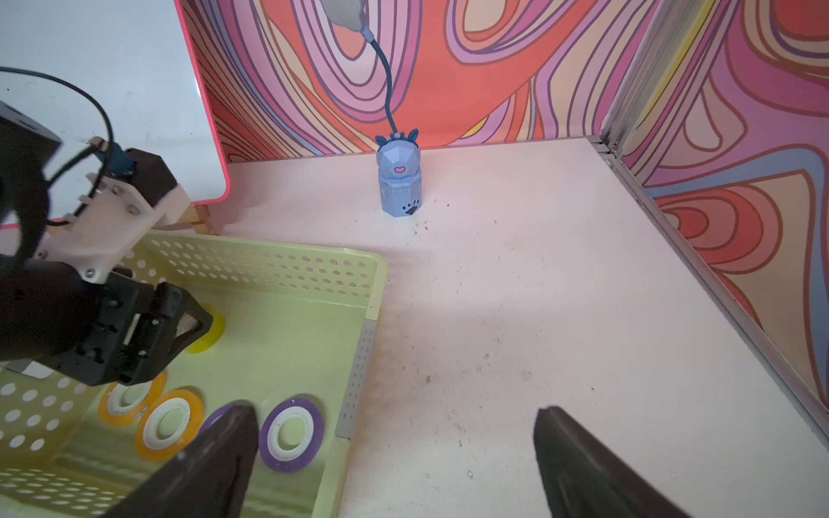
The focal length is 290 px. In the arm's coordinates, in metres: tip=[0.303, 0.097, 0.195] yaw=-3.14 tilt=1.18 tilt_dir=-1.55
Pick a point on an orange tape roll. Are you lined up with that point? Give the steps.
Orange tape roll: pixel (156, 448)
Spot straight below the gripper: (414, 487)
Offset right in the image ~ -0.228 m
Offset up in the image ~ 0.023 m
Image right, in the arm's axes = (cos(yaw), sin(yaw)) = (cos(-3.14), sin(-3.14)) = (-1.000, -0.002)
Image up, in the arm's axes = (-sin(yaw), cos(yaw)) = (0.002, -1.000)
Move = offset right * image right + offset up * image up = -0.228 * (-1.000, -0.002) + 0.023 * (0.002, -1.000) = (0.228, -0.023) m
Target = tip + move = (0.303, 0.097) + (0.228, -0.023) = (0.531, 0.074) m
Distance to move = sqrt(0.228**2 + (-0.023)**2) = 0.229 m
Lined up (within 0.02 m)? 0.229 >= 0.02, so no
